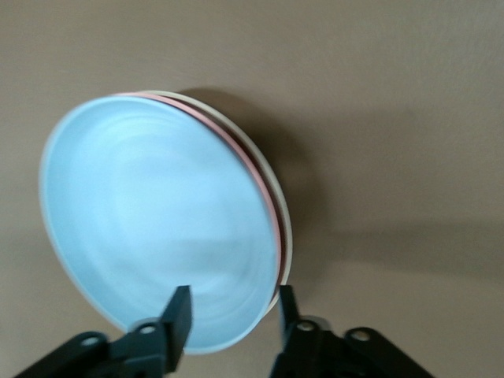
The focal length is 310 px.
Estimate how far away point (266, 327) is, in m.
0.251
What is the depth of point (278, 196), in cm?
19.8
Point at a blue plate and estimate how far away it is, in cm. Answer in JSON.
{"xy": [154, 209], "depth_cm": 24.4}
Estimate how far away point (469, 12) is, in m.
0.143
